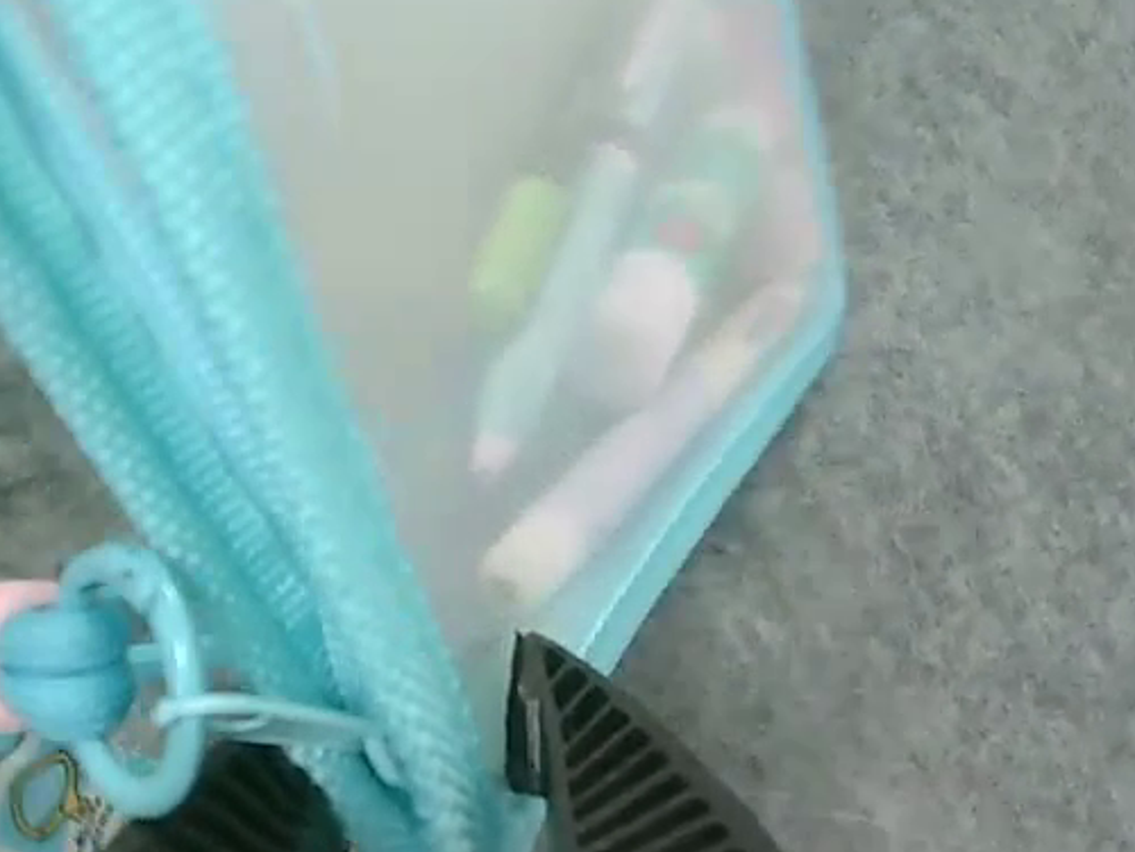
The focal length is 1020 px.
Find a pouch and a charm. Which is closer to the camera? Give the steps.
Pouch: pixel (461, 241), depth ~ 16.9 cm
Charm: pixel (3, 660), depth ~ 8.4 cm
Depths: 8.4 < 16.9
Closer to the camera: charm
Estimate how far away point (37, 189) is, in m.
0.073
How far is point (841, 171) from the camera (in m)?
0.271
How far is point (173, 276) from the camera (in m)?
0.075
